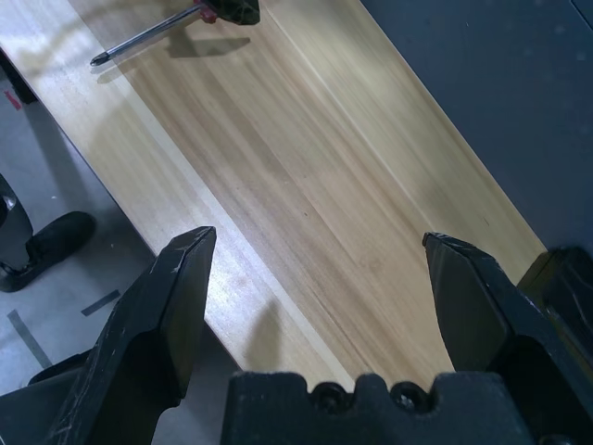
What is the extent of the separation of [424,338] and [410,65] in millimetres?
246

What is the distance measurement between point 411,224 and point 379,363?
10.8 cm

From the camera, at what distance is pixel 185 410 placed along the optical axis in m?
0.675

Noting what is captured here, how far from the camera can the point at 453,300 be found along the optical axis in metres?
0.103

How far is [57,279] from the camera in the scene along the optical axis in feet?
2.205

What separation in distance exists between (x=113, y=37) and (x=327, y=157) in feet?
0.578

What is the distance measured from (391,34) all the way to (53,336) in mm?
708

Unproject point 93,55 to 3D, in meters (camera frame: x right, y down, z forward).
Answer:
(-0.136, -0.114, 0.251)

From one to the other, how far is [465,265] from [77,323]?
732 mm

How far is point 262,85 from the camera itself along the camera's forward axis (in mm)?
285

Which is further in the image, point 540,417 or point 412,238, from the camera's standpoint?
point 412,238

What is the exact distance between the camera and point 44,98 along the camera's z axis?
0.233 m

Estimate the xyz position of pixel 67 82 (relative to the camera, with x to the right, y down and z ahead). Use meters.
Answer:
(-0.148, -0.092, 0.240)

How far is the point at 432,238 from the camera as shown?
119mm

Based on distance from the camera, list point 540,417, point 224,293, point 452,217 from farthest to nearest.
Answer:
point 452,217 > point 224,293 > point 540,417

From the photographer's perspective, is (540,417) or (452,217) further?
(452,217)

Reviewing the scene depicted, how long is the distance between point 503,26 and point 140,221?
11.63 inches

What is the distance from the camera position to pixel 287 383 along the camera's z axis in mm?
62

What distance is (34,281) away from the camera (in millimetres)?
661

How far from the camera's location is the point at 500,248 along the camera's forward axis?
312 mm

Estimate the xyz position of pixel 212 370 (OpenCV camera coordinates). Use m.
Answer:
(-0.152, 0.287, 0.705)

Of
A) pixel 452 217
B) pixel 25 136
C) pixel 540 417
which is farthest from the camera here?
pixel 25 136
